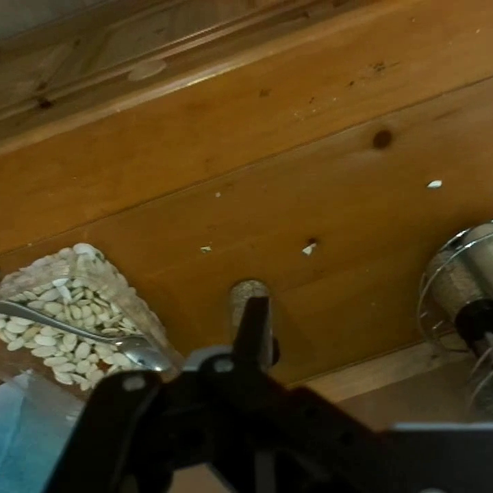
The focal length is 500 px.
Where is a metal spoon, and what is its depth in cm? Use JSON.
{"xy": [133, 344], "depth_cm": 48.5}
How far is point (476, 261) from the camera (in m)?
0.48
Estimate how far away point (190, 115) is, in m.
0.41
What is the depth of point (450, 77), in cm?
42.5
